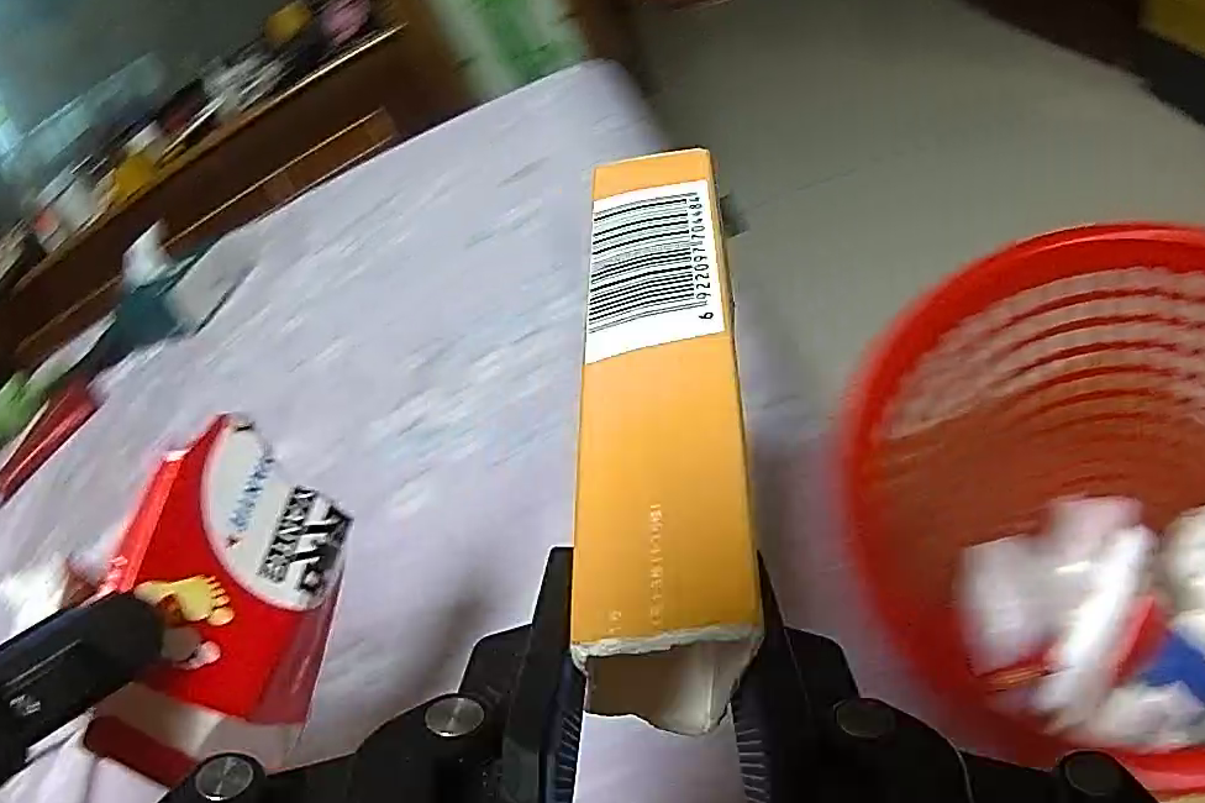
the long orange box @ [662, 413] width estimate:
23 mm
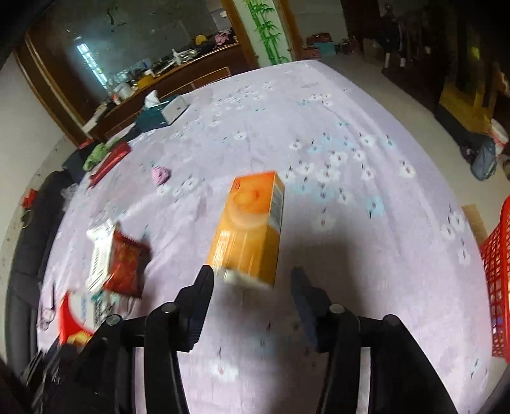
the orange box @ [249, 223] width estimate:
54 mm
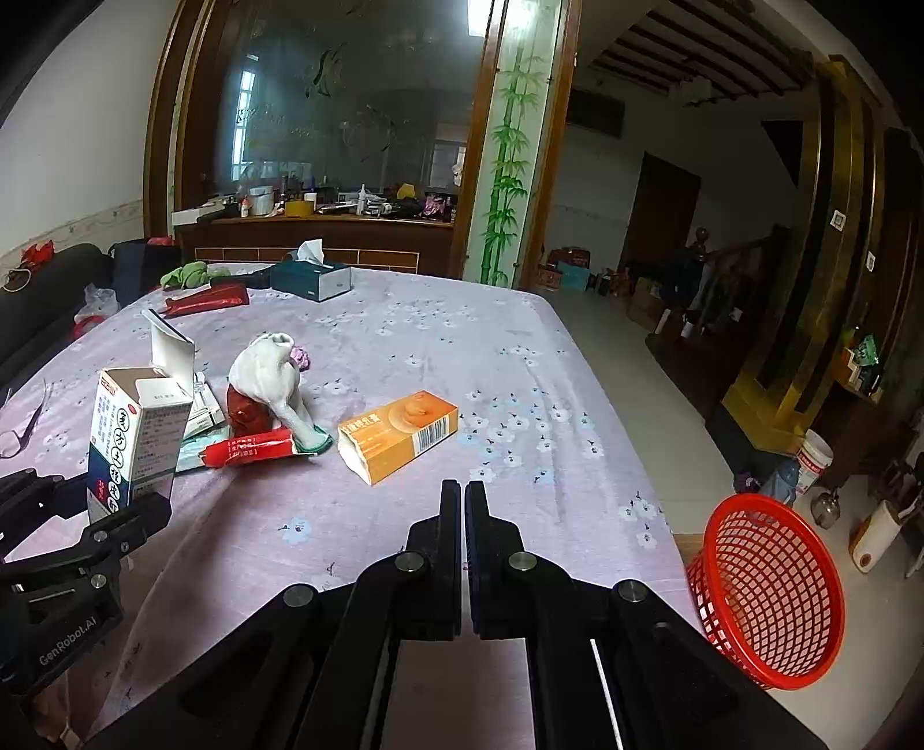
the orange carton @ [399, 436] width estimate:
56 mm
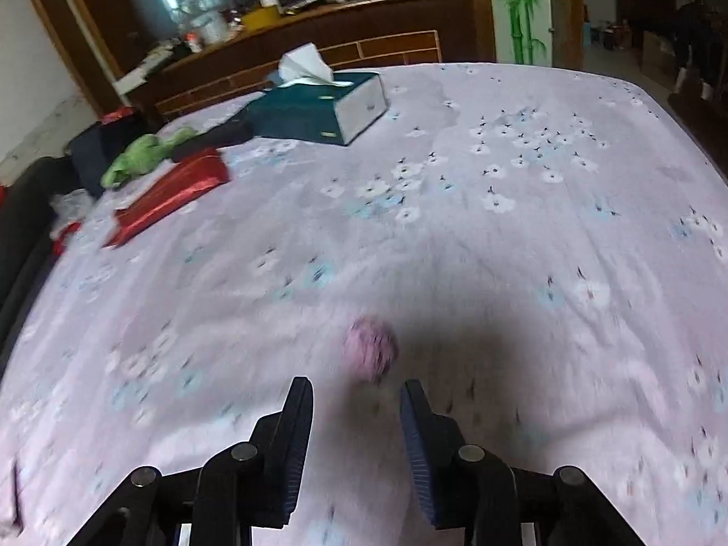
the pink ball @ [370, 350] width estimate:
30 mm
